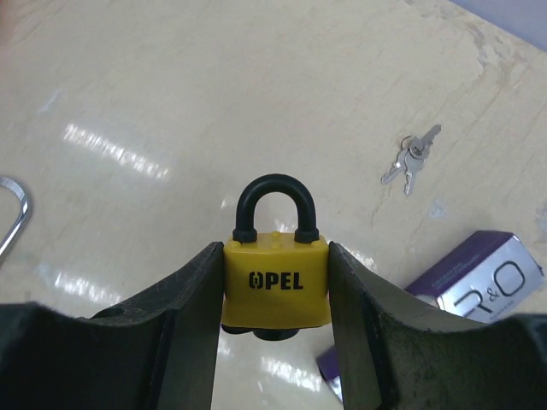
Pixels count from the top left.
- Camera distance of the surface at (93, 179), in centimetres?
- 26.4cm
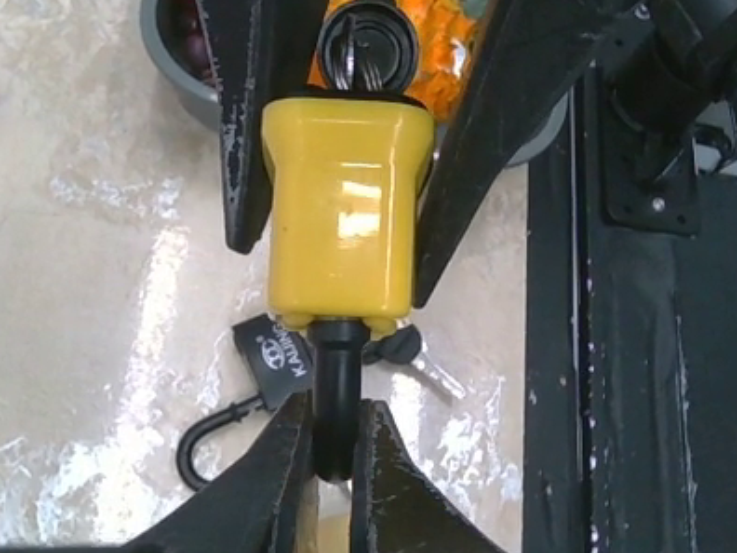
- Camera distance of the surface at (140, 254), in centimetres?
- 41.5cm
